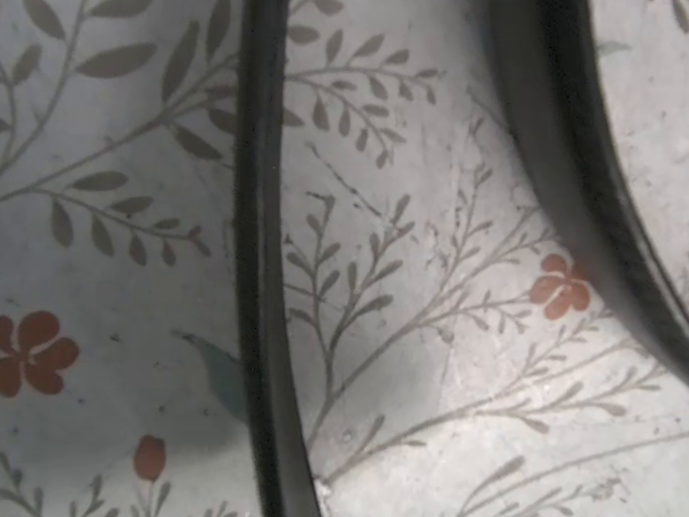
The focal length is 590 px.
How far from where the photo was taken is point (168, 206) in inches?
4.34

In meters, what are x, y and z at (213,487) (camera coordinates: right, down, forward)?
(-0.027, 0.045, 0.123)

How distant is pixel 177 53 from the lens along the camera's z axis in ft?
0.344

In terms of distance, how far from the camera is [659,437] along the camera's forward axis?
129 mm

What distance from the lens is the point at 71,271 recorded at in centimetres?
11.1

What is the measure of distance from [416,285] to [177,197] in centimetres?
4.7

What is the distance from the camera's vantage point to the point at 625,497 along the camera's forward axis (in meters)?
0.131

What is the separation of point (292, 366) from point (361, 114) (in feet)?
0.155

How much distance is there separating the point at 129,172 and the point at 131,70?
1.6 cm

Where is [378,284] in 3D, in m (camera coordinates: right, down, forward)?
(0.007, 0.005, 0.116)

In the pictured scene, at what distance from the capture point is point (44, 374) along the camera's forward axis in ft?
0.377

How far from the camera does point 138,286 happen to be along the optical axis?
0.113m

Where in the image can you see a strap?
(265,224)

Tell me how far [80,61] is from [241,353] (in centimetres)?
5.5

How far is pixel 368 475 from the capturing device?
125mm
